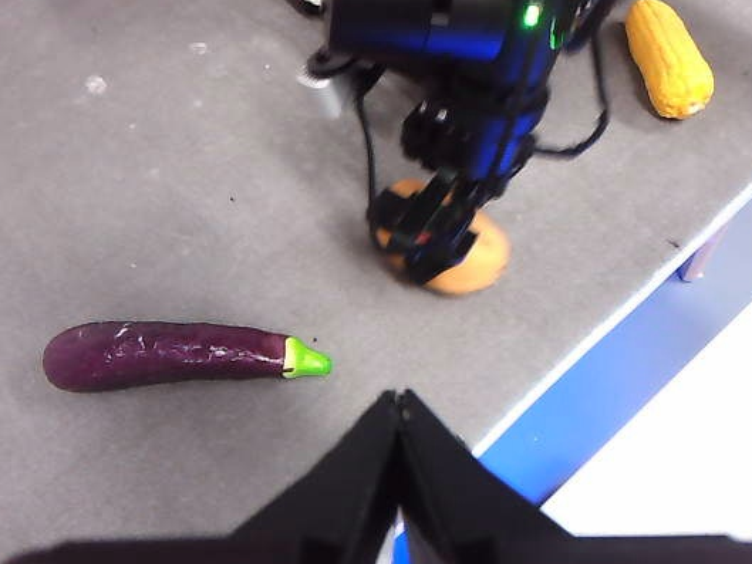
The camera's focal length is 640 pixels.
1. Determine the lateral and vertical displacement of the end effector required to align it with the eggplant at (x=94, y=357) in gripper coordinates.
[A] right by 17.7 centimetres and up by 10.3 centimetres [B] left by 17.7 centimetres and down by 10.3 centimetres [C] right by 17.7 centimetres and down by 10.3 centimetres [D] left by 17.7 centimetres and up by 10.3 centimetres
[B] left by 17.7 centimetres and down by 10.3 centimetres
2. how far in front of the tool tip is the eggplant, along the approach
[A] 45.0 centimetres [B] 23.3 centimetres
[B] 23.3 centimetres
